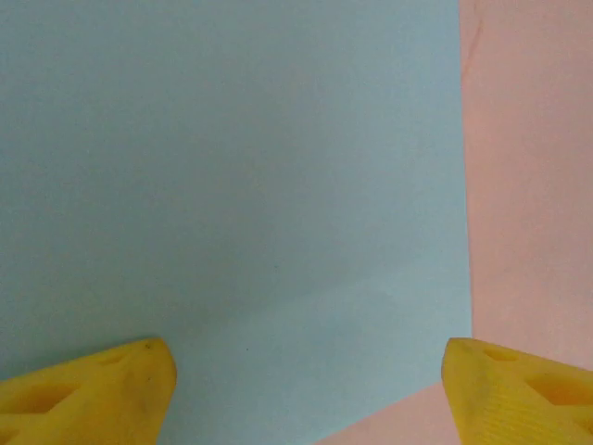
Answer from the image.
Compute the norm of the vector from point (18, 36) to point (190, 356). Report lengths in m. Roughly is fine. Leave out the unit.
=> 0.08
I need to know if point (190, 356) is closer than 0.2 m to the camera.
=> yes
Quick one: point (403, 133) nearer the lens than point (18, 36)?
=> no
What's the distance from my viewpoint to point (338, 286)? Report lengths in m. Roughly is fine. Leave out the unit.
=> 0.11
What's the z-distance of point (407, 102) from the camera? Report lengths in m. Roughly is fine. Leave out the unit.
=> 0.11
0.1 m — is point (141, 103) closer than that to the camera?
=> yes
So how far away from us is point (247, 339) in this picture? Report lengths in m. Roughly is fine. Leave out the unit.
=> 0.10
